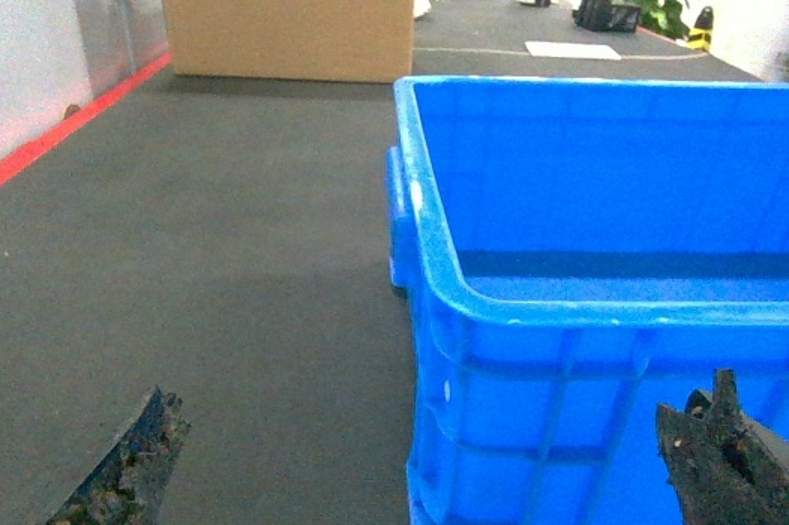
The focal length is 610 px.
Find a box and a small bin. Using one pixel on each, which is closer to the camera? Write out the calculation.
Box: pixel (606, 243), depth ~ 56.2 cm
Small bin: pixel (602, 15), depth ~ 174.0 cm
Comparison: 56.2 < 174.0
Answer: box
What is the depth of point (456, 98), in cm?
48.8
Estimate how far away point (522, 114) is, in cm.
49.6
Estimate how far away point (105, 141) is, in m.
0.847
